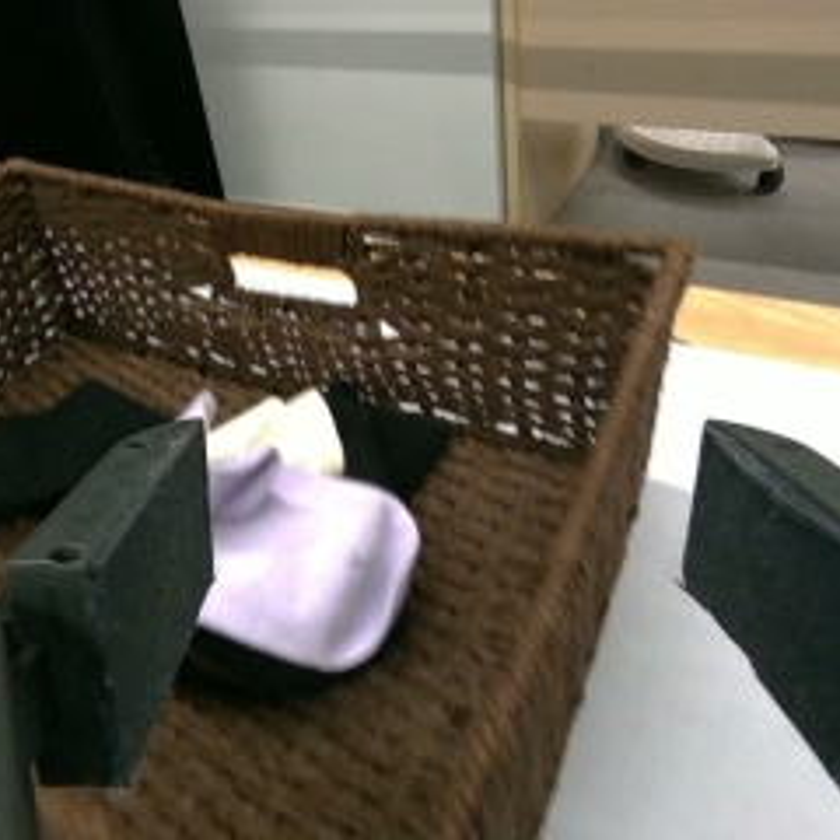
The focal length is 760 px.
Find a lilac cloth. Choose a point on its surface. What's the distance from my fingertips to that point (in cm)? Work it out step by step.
Where the fingertips would meet: at (443, 463), depth: about 11.2 cm
Lilac cloth: at (316, 533), depth: about 28.9 cm
Ahead = object depth - fingertip depth = 28.9 - 11.2 = 17.7 cm
Right of the fingertips: about -3.4 cm
Down from the fingertips: about 3.7 cm
Distance = sqrt(ahead^2 + right^2 + down^2) = sqrt(17.7^2 + (-3.4)^2 + 3.7^2) = 18.4 cm
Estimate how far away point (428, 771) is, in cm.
26.1
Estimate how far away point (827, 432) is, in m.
0.359
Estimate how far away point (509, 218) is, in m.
1.629
